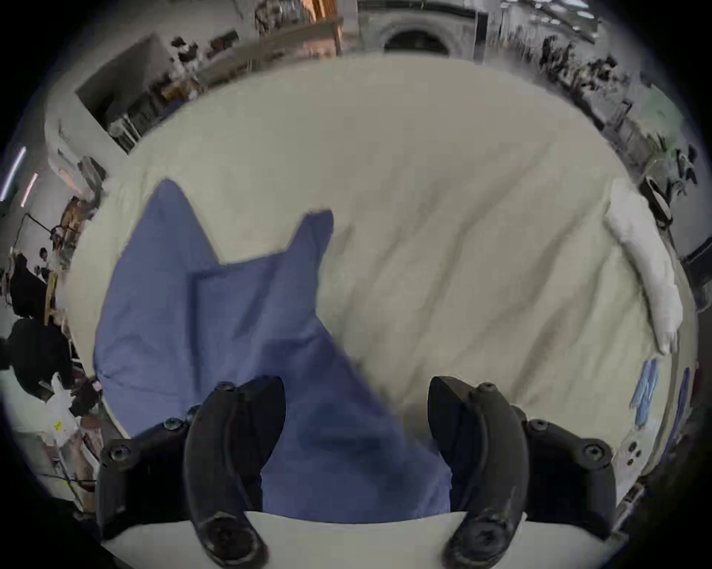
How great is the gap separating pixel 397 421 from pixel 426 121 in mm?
305

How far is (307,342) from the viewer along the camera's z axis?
144mm

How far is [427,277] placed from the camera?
146mm

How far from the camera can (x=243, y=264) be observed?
16.8 cm

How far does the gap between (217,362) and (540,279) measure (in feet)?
0.930

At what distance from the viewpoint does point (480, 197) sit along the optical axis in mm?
157

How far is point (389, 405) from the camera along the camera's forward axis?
0.416 ft

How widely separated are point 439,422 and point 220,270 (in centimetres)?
20.2

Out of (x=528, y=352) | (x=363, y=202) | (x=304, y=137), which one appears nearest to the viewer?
(x=528, y=352)

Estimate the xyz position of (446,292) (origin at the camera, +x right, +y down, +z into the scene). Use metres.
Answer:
(0.064, 0.005, 0.141)

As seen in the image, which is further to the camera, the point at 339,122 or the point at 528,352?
the point at 339,122

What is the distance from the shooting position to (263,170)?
0.667 ft

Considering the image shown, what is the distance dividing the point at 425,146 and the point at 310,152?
0.411ft

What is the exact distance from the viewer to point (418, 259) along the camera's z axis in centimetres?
15.0

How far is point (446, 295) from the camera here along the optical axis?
140 mm

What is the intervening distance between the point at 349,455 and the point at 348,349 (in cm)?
8.1

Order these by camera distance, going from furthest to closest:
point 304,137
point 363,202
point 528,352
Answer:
point 304,137 → point 363,202 → point 528,352

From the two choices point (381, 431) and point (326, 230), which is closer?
point (381, 431)

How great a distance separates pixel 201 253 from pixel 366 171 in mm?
187

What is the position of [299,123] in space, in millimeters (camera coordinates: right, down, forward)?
(-76, -218, 224)

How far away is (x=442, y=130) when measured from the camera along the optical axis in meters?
0.187

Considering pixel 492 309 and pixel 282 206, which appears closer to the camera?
pixel 492 309

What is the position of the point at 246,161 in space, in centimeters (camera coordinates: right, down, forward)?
(-13.9, -15.8, 21.6)
